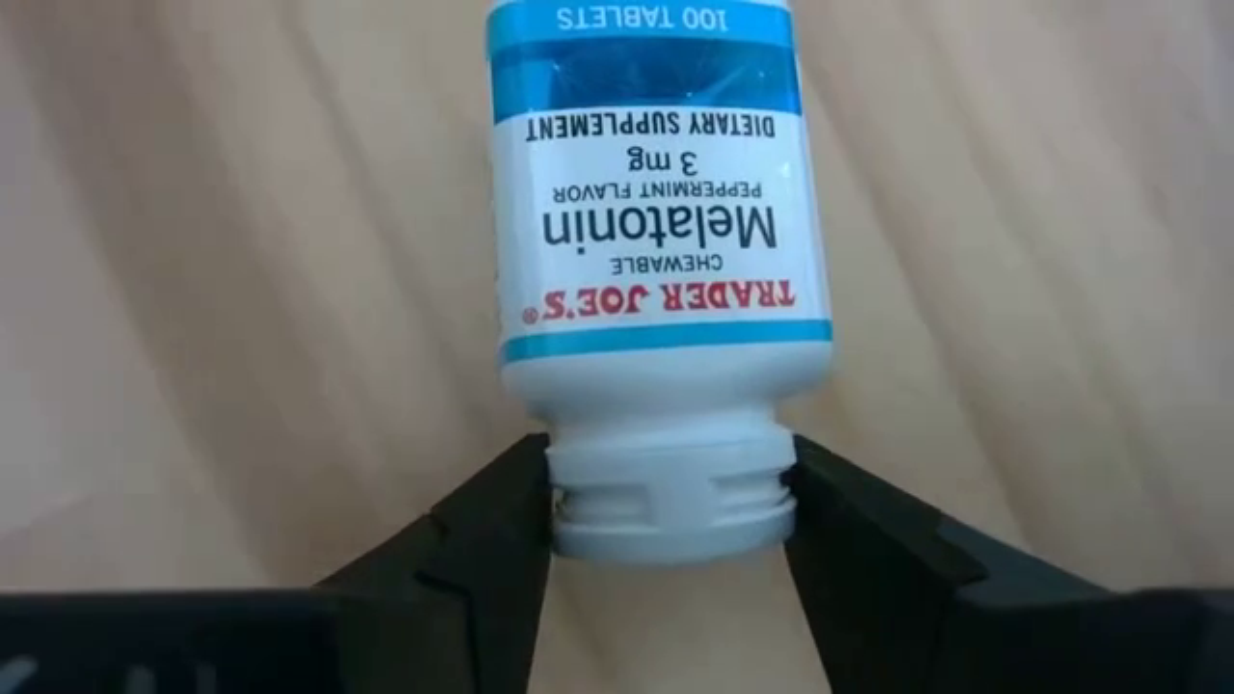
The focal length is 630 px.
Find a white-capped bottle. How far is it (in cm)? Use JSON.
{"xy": [666, 307], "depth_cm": 8.1}
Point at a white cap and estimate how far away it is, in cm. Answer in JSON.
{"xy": [670, 504], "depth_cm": 8.2}
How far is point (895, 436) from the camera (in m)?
0.137
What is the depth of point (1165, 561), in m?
0.142
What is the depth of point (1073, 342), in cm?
14.5
